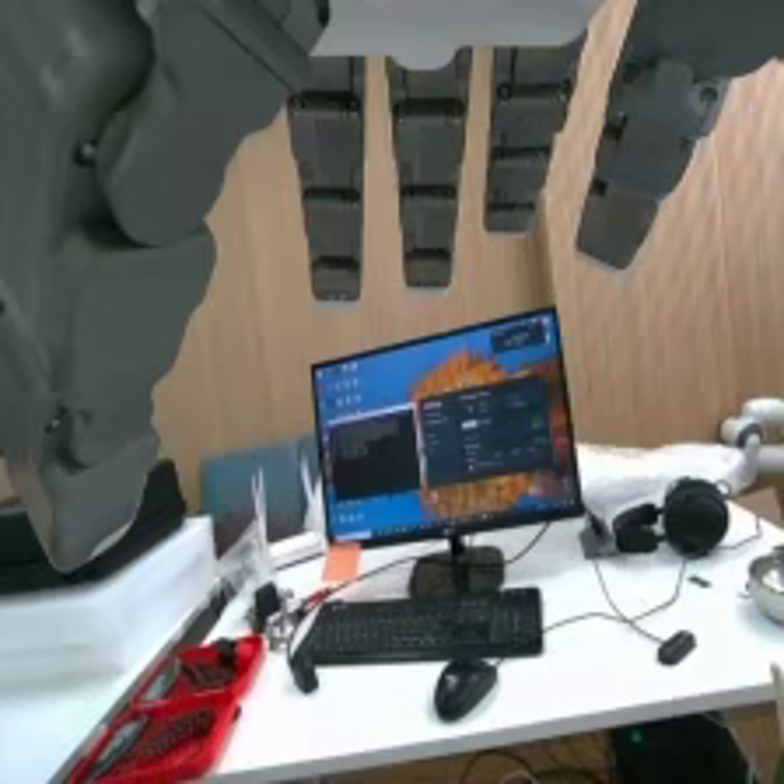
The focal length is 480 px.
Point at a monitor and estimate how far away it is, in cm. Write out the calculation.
Pixel: (460, 435)
Endpoints: (325, 455), (567, 424)
Apparent span = √((567 − 325)² + (455 − 424)²) = 244 px
Physical span ≈ 52.4 cm
Depth = focal length × physical span / apparent span = 480 × 52.4 / 244 = 103.1 cm
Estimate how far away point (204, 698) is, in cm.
79.2
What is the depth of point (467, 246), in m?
2.703
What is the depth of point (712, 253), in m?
2.395
